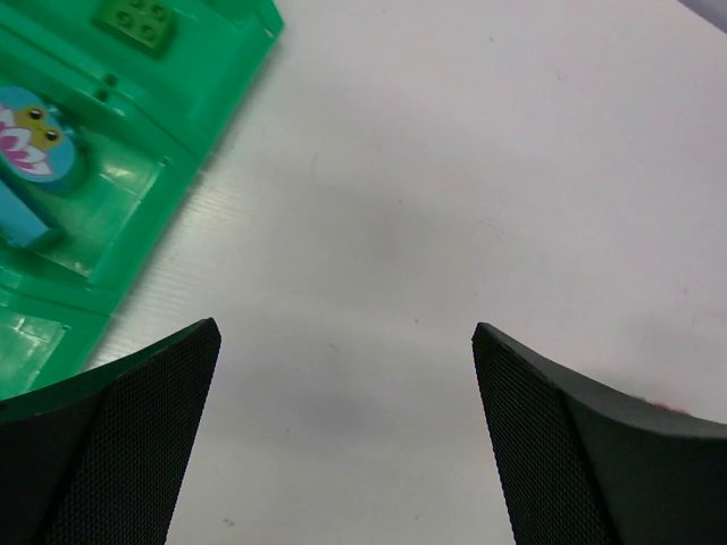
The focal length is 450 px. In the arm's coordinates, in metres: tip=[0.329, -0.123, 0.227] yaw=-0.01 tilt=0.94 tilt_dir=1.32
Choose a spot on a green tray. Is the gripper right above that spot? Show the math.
Green tray: at (150, 108)
Spot straight below the gripper: (271, 301)
Offset right in the picture ≈ -0.081 m
Offset up in the picture ≈ 0.116 m
Picture right, in the arm's axes = (cos(yaw), sin(yaw)) = (cos(-0.01), sin(-0.01)) = (1.000, -0.010)
Picture up, in the arm's axes = (-sin(yaw), cos(yaw)) = (0.010, 1.000)
Move = offset right * picture right + offset up * picture up = -0.081 * (1.000, -0.010) + 0.116 * (0.010, 1.000) = (-0.080, 0.117) m
Target = tip + move = (0.329, -0.123) + (-0.080, 0.117) = (0.249, -0.006) m
Length of the move = sqrt((-0.080)^2 + 0.117^2) = 0.142 m
Lined up (within 0.02 m)? 0.142 >= 0.02, so no
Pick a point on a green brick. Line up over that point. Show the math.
Green brick: at (142, 23)
Spot straight below the gripper: (271, 301)
Offset right in the picture ≈ -0.094 m
Offset up in the picture ≈ 0.191 m
Picture right, in the arm's axes = (cos(yaw), sin(yaw)) = (cos(-0.01), sin(-0.01)) = (1.000, -0.010)
Picture up, in the arm's axes = (-sin(yaw), cos(yaw)) = (0.010, 1.000)
Move = offset right * picture right + offset up * picture up = -0.094 * (1.000, -0.010) + 0.191 * (0.010, 1.000) = (-0.092, 0.192) m
Target = tip + move = (0.329, -0.123) + (-0.092, 0.192) = (0.237, 0.069) m
Length of the move = sqrt((-0.092)^2 + 0.192^2) = 0.213 m
Lined up before moving (within 0.02 m)? 0.213 >= 0.02, so no
